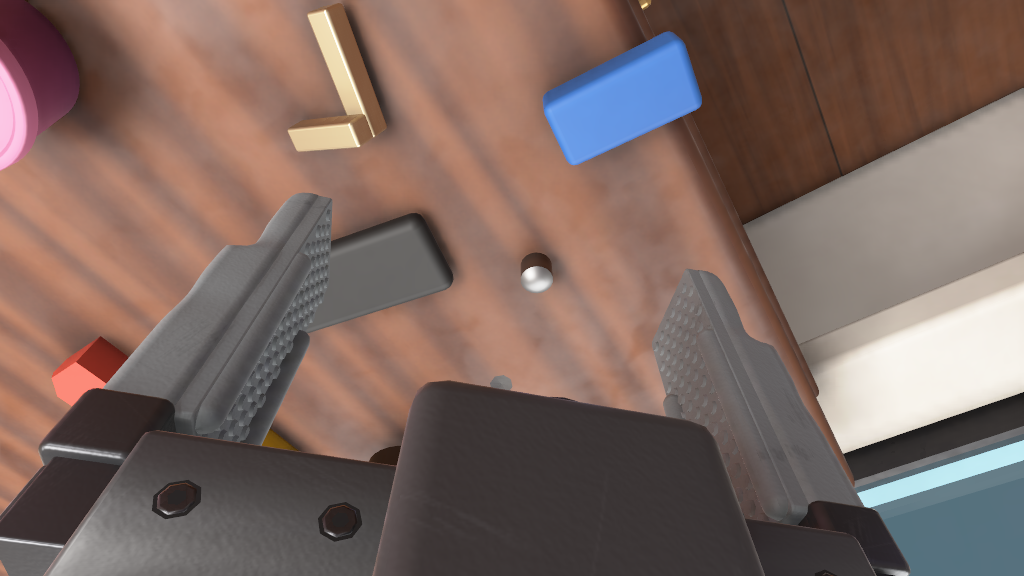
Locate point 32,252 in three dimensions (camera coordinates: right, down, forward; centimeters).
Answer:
(-33.6, -2.5, 39.8)

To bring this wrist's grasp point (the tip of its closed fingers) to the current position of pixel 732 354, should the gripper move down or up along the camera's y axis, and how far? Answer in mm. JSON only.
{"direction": "down", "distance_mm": 18}

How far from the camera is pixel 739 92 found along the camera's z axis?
103.4cm

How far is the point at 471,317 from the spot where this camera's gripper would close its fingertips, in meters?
0.271

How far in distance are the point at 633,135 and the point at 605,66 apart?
0.040 meters

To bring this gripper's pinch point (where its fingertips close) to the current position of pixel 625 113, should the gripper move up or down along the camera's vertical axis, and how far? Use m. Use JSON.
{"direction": "up", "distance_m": 0.091}

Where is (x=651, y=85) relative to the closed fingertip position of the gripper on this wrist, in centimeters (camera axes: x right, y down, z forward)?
(7.6, -10.4, 14.2)

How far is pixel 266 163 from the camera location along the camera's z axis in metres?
0.359

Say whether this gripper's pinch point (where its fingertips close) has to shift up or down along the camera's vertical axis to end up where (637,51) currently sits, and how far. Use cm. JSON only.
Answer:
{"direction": "up", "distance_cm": 12.4}

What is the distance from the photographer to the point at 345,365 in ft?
1.491

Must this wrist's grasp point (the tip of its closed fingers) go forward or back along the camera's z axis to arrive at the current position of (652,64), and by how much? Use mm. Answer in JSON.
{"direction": "forward", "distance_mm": 136}

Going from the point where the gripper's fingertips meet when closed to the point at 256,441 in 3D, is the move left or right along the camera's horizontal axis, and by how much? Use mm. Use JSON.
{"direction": "left", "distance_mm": 47}

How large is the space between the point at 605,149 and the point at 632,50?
0.054 metres

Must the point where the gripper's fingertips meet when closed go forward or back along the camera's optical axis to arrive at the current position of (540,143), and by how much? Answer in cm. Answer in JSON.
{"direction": "forward", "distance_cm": 19.1}

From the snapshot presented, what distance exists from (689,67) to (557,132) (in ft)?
0.248

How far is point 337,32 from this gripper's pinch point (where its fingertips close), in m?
0.212

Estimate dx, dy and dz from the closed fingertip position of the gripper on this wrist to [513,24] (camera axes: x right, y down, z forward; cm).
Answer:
(0.3, -14.1, 15.4)

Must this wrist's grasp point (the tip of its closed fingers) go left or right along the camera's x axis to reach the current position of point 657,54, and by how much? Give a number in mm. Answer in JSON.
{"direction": "right", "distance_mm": 77}

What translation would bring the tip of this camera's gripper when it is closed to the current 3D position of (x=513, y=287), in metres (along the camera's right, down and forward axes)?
(0.003, 0.003, 0.252)

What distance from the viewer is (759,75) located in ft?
3.337
